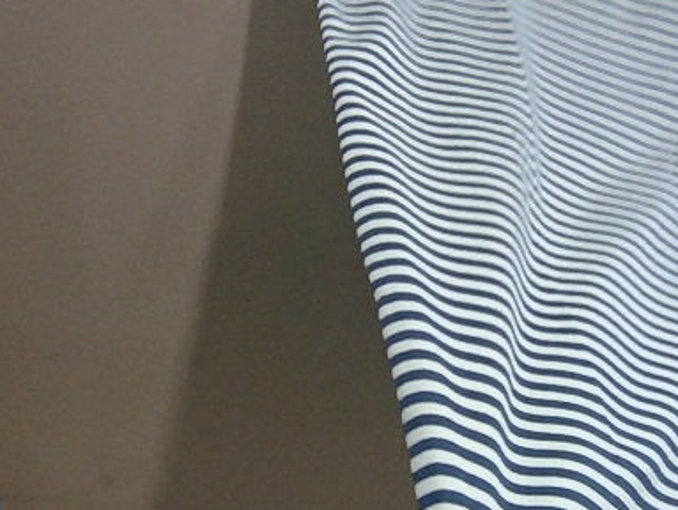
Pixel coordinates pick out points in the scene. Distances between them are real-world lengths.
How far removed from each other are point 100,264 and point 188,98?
80 millimetres

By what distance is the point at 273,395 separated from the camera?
350mm

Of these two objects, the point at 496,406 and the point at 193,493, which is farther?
the point at 193,493

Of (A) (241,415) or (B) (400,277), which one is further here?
(A) (241,415)

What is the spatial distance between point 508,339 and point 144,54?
0.209 meters

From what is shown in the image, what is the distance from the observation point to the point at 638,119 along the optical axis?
35.4 cm

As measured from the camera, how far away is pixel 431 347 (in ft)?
0.723

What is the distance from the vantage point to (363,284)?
0.358 m

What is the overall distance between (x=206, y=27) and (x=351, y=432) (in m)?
0.184

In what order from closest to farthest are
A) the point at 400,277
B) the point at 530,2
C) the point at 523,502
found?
the point at 523,502
the point at 400,277
the point at 530,2

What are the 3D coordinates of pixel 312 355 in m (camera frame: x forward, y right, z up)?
(0.353, -0.011, -0.043)

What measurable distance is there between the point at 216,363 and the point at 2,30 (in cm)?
16.4

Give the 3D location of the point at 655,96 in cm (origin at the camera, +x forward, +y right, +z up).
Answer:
(36.2, 14.1, 7.1)

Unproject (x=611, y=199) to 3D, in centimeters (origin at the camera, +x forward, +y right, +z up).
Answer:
(32.5, 10.9, 2.3)

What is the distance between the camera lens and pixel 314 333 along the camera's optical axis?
0.354 metres

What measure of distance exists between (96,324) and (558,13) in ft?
0.791

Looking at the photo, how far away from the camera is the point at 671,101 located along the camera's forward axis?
0.362 meters

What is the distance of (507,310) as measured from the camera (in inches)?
10.05

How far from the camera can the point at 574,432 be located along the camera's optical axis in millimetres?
240

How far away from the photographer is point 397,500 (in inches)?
13.69

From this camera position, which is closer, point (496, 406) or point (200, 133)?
point (496, 406)

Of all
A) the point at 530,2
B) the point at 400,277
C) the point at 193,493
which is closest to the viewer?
the point at 400,277

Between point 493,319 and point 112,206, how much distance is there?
0.183 metres
